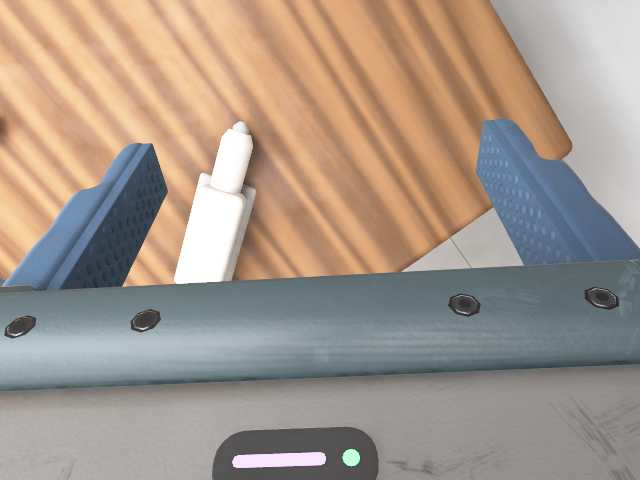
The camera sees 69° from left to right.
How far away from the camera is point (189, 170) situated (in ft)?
1.62

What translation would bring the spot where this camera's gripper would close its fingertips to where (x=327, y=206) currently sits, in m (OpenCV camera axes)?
(0.009, -0.008, 0.351)

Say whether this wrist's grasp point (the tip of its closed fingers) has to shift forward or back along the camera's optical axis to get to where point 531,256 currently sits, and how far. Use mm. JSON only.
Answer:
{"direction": "back", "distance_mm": 43}

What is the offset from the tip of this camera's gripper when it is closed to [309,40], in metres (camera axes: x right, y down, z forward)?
(-0.010, -0.171, 0.301)

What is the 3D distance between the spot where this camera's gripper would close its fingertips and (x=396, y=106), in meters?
0.35

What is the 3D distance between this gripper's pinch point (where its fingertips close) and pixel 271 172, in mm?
344

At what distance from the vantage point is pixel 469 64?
47.4cm

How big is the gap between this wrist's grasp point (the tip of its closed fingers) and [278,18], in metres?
0.35

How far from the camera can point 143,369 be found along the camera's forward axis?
6.6cm

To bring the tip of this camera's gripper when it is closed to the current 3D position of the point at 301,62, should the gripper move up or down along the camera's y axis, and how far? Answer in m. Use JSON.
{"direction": "up", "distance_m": 0.151}

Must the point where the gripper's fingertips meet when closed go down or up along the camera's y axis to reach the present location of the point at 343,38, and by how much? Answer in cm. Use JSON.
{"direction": "up", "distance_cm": 17.3}

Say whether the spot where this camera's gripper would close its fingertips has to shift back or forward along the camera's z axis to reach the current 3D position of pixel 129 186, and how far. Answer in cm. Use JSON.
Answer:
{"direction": "back", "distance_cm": 2.3}

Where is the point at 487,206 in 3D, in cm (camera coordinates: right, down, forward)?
(18.9, -3.8, 52.0)

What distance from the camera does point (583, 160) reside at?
760 mm

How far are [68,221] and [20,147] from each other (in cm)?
44.5

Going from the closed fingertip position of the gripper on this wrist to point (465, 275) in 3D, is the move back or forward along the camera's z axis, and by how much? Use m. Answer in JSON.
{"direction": "back", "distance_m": 0.085}

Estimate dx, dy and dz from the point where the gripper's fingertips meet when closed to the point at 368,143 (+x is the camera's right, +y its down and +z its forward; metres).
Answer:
(0.053, -0.074, 0.332)

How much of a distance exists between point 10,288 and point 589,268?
11.1 centimetres

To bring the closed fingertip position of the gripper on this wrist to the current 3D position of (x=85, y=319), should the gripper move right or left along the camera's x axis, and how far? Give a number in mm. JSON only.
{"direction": "left", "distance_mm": 37}

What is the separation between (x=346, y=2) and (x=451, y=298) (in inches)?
17.76
